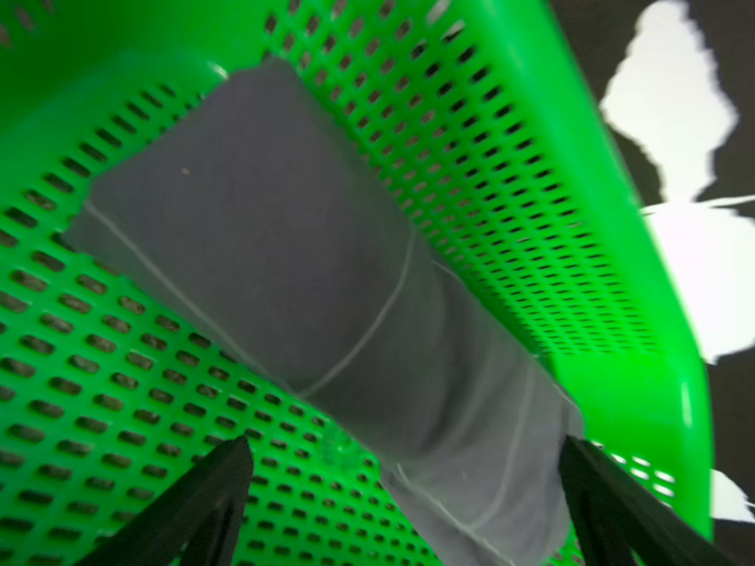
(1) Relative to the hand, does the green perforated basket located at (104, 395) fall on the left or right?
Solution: left
